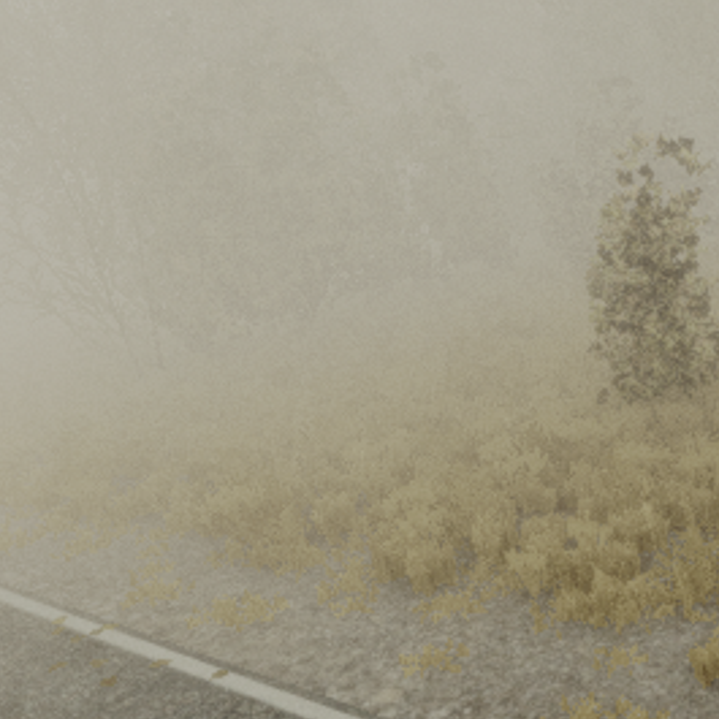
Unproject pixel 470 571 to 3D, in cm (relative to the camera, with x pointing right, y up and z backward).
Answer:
(93, -181, -726)

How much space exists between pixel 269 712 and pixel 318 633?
4.52 ft

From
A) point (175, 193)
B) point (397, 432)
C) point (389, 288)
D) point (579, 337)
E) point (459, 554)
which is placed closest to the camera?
point (459, 554)

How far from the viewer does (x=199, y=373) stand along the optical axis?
65.0 feet

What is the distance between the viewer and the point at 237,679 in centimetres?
639

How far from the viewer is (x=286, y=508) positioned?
888 centimetres

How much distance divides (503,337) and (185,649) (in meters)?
10.7

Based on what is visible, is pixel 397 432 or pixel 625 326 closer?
pixel 625 326

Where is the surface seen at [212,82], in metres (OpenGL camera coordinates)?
(-3.11, 6.20, -23.83)

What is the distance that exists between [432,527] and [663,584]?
9.81 feet

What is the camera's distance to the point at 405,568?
7.79 metres

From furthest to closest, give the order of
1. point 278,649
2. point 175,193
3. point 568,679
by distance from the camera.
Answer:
point 175,193
point 278,649
point 568,679

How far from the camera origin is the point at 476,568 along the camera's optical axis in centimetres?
725

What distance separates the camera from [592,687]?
5210 mm

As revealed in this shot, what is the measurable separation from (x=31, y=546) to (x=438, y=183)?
17.6 metres

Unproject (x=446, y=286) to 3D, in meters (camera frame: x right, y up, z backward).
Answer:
(2.78, 2.07, -27.65)

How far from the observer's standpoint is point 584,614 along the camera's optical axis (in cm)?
606

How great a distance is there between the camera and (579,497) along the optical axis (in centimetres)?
868

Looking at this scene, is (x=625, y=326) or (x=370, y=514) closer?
(x=370, y=514)

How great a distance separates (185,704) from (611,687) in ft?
9.90

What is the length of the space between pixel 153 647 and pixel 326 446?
515 cm

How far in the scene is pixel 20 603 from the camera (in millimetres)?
9223
